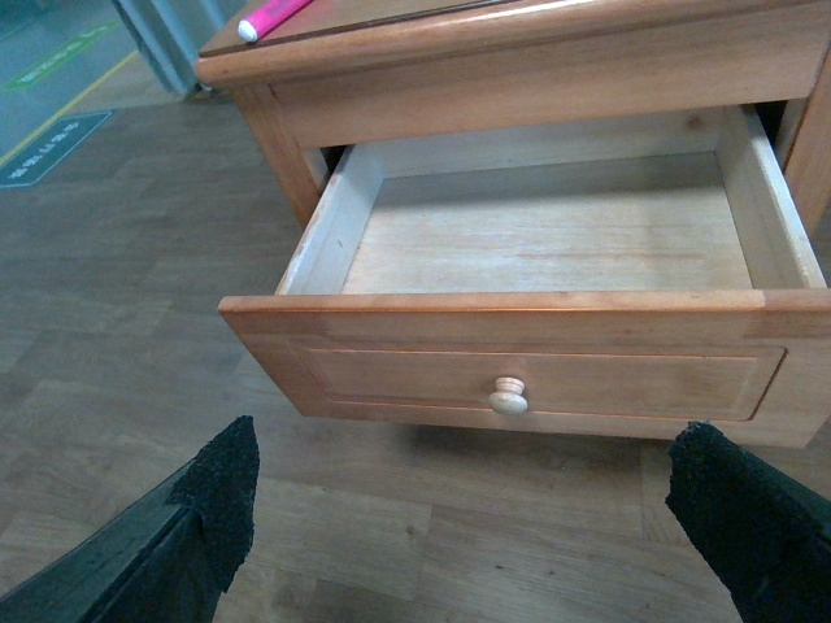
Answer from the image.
- Say whether the arm needs to shift left or right to align with the drawer located at <520, 303>. Tell me briefly.
- Right for the drawer located at <520, 303>.
- By how much should the gripper move forward to bring its tips level with the drawer located at <520, 303>? Tell me briefly.
- About 0.163 metres.
